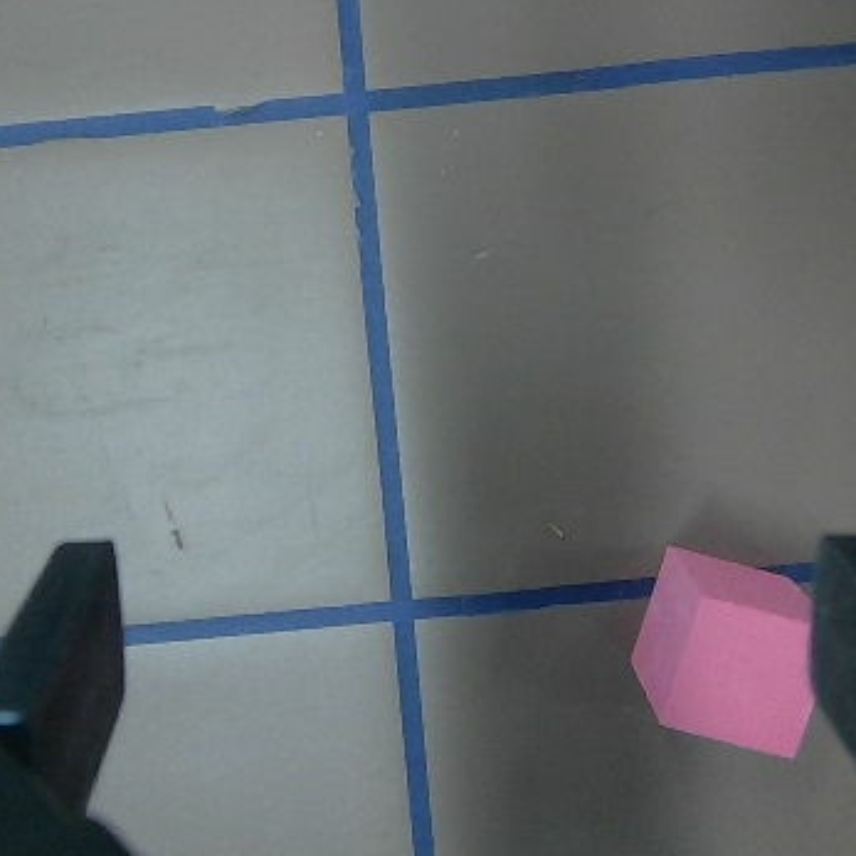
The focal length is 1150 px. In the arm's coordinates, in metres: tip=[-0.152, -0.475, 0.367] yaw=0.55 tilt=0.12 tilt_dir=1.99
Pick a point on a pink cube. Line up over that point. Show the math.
Pink cube: at (726, 627)
Spot straight below the gripper: (416, 292)
Offset right in the image ≈ 0.123 m
Offset up in the image ≈ -0.133 m
Image right, in the arm's axes = (cos(yaw), sin(yaw)) = (cos(0.55), sin(0.55)) = (0.853, 0.523)
Image up, in the arm's axes = (-sin(yaw), cos(yaw)) = (-0.523, 0.853)
Move = offset right × image right + offset up × image up = 0.123 × (0.853, 0.523) + (-0.133) × (-0.523, 0.853) = (0.174, -0.049) m
Goal = tip + move = (-0.152, -0.475) + (0.174, -0.049) = (0.022, -0.524) m
Length of the move = √(0.174² + (-0.049)²) = 0.181 m
Already lined up (within 0.02 m)? 0.181 ≥ 0.02, so no
